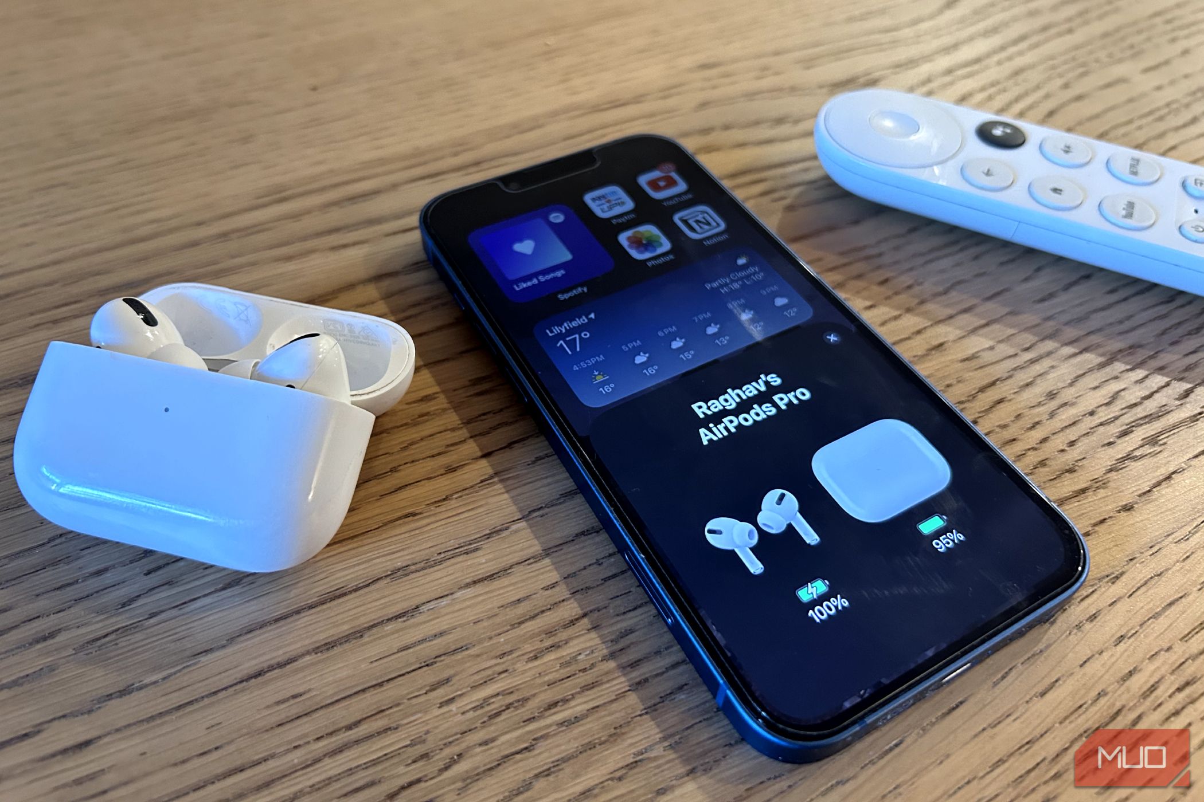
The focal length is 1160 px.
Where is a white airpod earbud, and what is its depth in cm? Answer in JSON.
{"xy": [141, 333], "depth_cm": 20.8}
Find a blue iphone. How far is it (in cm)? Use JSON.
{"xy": [749, 444], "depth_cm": 22.1}
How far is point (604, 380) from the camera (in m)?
0.230
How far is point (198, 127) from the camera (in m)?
0.288
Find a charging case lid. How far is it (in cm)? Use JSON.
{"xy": [283, 323], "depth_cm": 23.1}
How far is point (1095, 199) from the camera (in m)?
0.260
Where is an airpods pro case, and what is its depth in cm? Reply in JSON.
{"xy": [208, 432], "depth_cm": 19.8}
